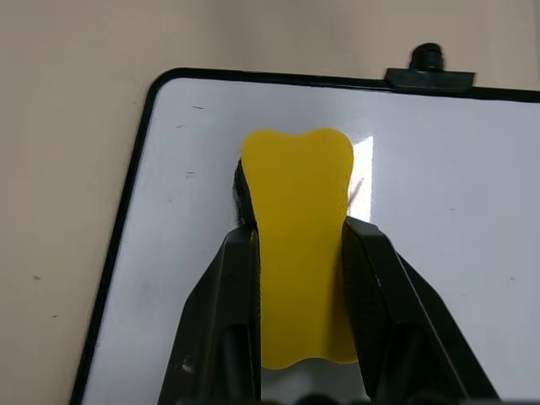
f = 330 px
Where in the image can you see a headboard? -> headboard not visible
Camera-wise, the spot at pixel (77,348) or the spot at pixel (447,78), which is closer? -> the spot at pixel (77,348)
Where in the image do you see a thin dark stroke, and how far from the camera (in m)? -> (358,189), 0.112 meters
